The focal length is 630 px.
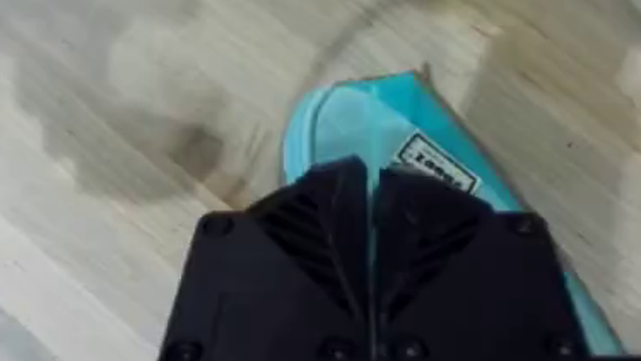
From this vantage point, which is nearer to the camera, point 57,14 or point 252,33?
point 252,33

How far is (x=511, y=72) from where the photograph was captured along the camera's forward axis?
0.903 feet

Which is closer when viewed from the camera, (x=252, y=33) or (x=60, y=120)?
(x=252, y=33)

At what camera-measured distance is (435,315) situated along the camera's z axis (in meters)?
0.14

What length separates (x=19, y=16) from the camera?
331mm

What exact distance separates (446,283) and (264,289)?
43 millimetres

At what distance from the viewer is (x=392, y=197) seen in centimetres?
18.0

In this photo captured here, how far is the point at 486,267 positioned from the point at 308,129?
9.9 centimetres

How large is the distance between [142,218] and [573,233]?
0.22 m

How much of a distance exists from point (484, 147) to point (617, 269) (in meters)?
0.08

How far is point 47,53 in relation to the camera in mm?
331

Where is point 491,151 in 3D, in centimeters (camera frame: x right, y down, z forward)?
(7.9, -1.4, 28.5)

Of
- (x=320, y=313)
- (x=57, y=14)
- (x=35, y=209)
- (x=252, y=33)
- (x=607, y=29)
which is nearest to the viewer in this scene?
(x=320, y=313)

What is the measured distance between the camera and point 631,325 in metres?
0.29

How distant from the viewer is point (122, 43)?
12.59 inches

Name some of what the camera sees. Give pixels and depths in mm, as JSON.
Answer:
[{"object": "bag", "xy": [402, 129], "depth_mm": 244}]

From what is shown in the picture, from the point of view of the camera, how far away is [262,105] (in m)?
0.31

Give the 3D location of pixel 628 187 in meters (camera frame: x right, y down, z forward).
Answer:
(0.139, 0.003, 0.273)
